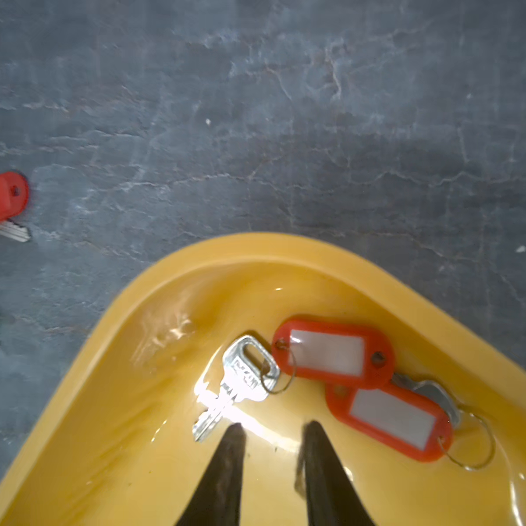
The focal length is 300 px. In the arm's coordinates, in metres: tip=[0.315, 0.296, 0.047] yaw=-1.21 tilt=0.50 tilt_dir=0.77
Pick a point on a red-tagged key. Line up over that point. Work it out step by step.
Red-tagged key: at (342, 355)
Where the gripper would land: (291, 387)
Offset right in the image ≈ 0.021 m
Offset up in the image ≈ 0.017 m
Image right, in the arm's axes = (cos(yaw), sin(yaw)) = (cos(-1.21), sin(-1.21)) = (0.353, -0.936)
Image up, in the arm's axes = (-sin(yaw), cos(yaw)) = (0.936, 0.353)
Move = offset right × image right + offset up × image up = 0.021 × (0.353, -0.936) + 0.017 × (0.936, 0.353) = (0.023, -0.014) m
Target = tip + move = (0.315, 0.296) + (0.023, -0.014) = (0.338, 0.282) m
Length of the move = √(0.023² + (-0.014)²) = 0.027 m
Lined up to begin with (within 0.02 m)? 0.027 ≥ 0.02, so no
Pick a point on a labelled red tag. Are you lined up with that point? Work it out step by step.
Labelled red tag: at (398, 417)
Where the gripper would land: (291, 387)
Offset right in the image ≈ 0.042 m
Offset up in the image ≈ -0.005 m
Image right, in the arm's axes = (cos(yaw), sin(yaw)) = (cos(-1.21), sin(-1.21)) = (0.353, -0.936)
Image up, in the arm's axes = (-sin(yaw), cos(yaw)) = (0.936, 0.353)
Move = offset right × image right + offset up × image up = 0.042 × (0.353, -0.936) + (-0.005) × (0.936, 0.353) = (0.010, -0.041) m
Target = tip + move = (0.315, 0.296) + (0.010, -0.041) = (0.325, 0.255) m
Length of the move = √(0.010² + (-0.041)²) = 0.042 m
Lined up (within 0.02 m)? 0.042 ≥ 0.02, so no
